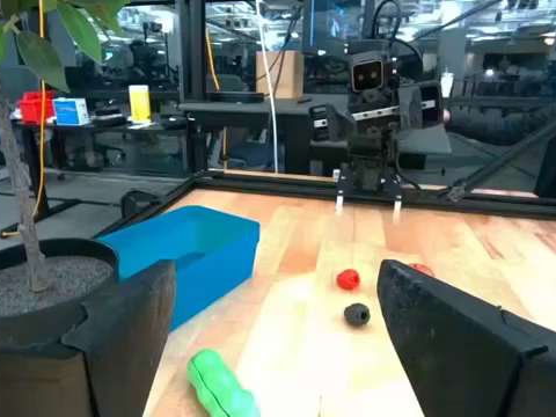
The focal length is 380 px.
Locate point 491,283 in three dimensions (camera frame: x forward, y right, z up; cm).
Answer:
(48.0, 26.0, -9.2)

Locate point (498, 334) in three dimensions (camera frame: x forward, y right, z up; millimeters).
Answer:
(67, 38, -22)

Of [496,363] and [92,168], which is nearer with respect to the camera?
[496,363]

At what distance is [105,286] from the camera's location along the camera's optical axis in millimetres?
263

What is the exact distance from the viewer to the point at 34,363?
0.143 feet

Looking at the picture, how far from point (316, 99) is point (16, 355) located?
1.296 meters

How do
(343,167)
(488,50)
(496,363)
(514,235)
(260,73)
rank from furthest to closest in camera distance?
(488,50)
(260,73)
(343,167)
(514,235)
(496,363)

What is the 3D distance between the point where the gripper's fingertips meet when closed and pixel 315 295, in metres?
0.337

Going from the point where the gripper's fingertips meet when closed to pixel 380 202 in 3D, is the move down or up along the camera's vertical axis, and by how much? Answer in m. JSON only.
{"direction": "up", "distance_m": 0.032}

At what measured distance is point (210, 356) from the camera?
29.2 cm

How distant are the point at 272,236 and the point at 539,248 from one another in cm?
39.3

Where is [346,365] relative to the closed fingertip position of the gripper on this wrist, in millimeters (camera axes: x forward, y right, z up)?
(222, 59, -117)

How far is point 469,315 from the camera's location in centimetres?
7.4

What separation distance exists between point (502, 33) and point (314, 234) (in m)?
3.503

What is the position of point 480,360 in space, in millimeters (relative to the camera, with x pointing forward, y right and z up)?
(70, 36, -27)

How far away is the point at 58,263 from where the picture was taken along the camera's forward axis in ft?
1.020

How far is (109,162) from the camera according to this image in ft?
12.211

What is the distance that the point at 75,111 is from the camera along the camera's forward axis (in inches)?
79.49

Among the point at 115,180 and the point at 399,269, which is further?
the point at 115,180

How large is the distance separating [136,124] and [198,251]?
5.876ft

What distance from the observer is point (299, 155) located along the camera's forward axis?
43.24 inches

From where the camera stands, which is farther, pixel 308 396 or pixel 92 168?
pixel 92 168

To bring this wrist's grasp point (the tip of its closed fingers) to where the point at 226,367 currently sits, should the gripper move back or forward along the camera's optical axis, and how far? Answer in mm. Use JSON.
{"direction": "forward", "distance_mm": 176}

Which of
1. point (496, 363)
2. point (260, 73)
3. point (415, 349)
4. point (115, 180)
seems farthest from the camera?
point (115, 180)

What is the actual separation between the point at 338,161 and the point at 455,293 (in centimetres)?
102.3

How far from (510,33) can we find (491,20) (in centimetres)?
18.0

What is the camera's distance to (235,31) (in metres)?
3.539
